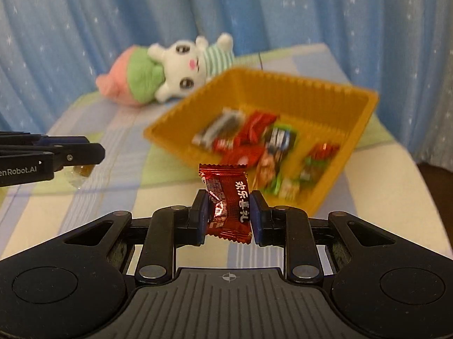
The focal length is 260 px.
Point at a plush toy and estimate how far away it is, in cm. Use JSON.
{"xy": [143, 74], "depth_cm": 52.8}
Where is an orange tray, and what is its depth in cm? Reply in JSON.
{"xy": [323, 110], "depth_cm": 36.6}
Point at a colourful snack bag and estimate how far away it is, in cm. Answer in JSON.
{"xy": [228, 123], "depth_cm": 41.5}
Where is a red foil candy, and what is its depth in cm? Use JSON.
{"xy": [226, 181], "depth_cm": 14.8}
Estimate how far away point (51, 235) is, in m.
0.345
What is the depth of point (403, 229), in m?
0.224
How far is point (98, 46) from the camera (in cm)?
75.3
